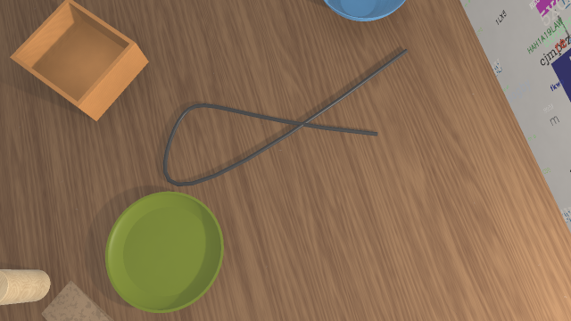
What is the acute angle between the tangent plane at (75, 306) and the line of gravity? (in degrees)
82°
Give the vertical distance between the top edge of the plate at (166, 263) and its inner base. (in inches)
0.3 inches
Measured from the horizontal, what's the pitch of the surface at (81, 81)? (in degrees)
0°
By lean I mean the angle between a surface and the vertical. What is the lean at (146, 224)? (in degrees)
90°
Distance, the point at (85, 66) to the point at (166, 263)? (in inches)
10.9 inches
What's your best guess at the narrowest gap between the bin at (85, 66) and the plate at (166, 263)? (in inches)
4.8 inches
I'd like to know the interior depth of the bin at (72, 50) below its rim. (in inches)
1.6 inches
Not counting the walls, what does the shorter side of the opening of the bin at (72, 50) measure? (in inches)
3.6 inches
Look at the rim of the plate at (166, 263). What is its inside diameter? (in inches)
5.1 inches
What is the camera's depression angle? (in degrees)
75°
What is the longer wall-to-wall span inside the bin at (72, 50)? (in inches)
4.0 inches
